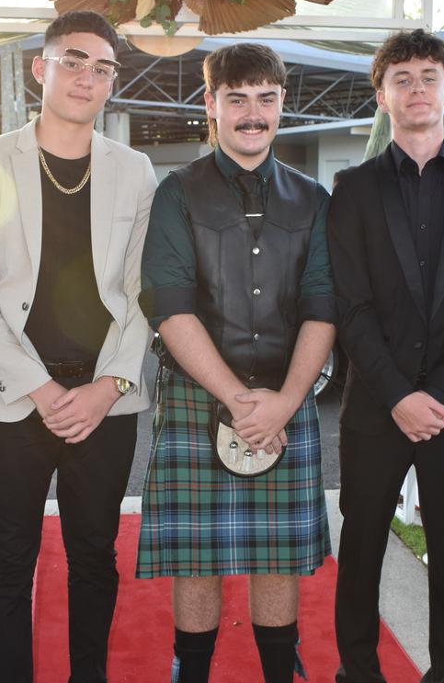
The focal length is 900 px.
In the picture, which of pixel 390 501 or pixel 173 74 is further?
pixel 173 74

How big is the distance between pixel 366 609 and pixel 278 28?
8.21 ft

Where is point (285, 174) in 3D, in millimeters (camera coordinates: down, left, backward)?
(-487, -185, -2653)

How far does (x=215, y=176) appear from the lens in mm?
2597

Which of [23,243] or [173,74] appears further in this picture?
[173,74]

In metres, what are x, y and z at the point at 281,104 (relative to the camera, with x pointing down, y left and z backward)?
(-0.69, -0.17, -2.67)

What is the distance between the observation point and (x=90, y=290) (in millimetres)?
2582

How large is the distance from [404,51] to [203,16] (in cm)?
98

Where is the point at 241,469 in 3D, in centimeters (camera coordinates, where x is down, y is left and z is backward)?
(37, -6, -258)

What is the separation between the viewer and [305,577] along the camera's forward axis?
4.00 metres

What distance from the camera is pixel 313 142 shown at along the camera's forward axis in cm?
1920

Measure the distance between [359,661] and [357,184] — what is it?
1.41 m

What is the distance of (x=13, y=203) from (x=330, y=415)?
5297mm

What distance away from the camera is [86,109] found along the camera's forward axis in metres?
2.54

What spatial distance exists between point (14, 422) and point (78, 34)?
42.8 inches

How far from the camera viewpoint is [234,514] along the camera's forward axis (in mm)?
2654

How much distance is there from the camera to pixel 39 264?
8.20 feet

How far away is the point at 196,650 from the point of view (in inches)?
104

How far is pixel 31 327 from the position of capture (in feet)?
8.36

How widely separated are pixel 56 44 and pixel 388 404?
1.35 m
